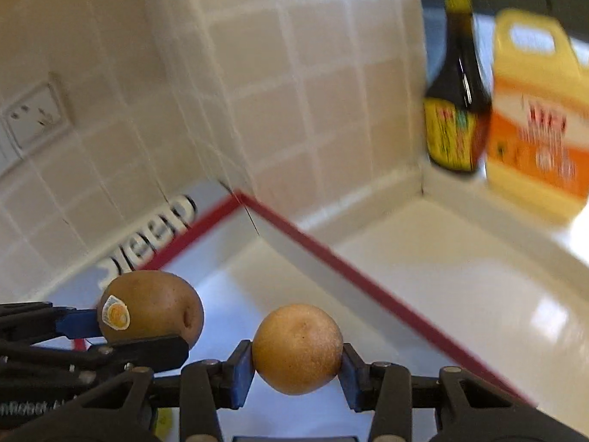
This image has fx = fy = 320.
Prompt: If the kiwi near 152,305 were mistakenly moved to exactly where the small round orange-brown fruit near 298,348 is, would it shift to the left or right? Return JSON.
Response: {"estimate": "right"}

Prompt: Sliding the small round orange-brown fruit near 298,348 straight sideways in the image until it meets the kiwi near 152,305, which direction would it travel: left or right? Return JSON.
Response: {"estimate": "left"}

